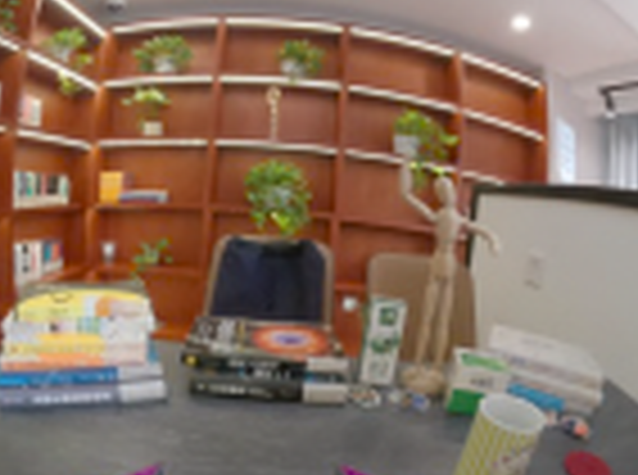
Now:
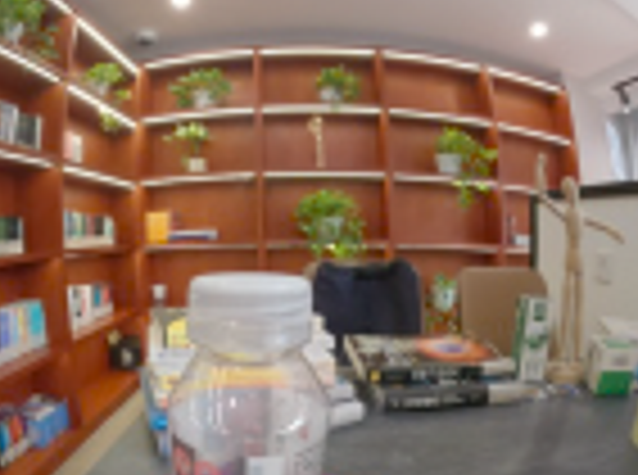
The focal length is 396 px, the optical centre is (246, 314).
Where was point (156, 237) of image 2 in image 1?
[108, 196]
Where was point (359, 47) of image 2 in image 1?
[327, 22]
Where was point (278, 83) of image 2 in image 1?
[240, 53]
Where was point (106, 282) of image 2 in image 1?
[57, 239]
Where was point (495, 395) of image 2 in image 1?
[311, 395]
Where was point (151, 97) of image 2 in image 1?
[116, 60]
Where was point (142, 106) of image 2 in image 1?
[106, 69]
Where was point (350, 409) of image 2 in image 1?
[151, 387]
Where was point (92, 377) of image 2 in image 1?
hidden
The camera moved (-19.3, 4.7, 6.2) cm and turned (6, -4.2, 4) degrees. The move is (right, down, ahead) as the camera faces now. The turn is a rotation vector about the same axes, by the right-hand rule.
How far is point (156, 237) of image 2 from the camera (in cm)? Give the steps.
Match in image 1: (108, 196)
Lens distortion: too large to triangulate
Estimated depth ≈ 256.5 cm
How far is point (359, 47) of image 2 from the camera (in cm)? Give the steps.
Match in image 1: (327, 22)
Lens distortion: too large to triangulate
Estimated depth ≈ 205.2 cm
